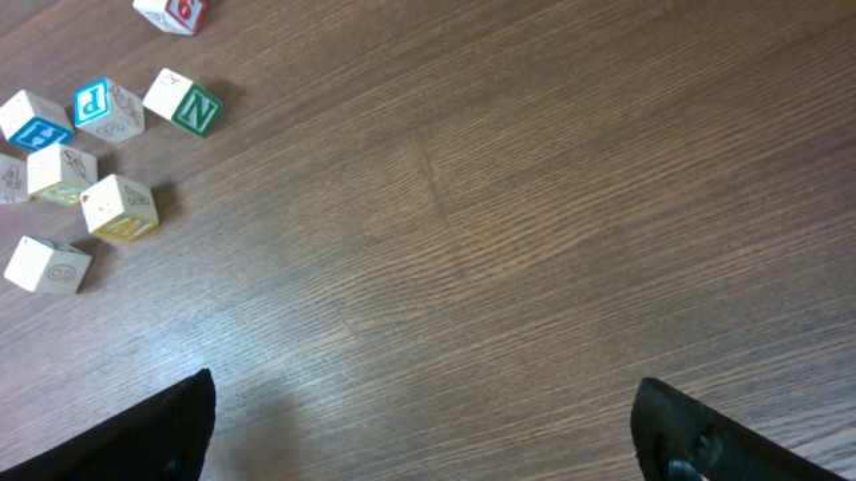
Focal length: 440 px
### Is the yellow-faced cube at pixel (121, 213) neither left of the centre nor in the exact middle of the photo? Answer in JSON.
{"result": "no"}

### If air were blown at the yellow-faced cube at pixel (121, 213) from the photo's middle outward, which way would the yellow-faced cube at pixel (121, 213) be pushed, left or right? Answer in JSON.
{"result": "left"}

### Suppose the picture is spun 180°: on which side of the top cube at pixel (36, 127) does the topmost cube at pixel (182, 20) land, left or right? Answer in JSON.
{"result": "left"}

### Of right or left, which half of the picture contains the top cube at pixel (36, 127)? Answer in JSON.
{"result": "left"}

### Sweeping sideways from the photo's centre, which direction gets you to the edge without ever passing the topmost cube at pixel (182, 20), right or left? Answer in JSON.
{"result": "right"}

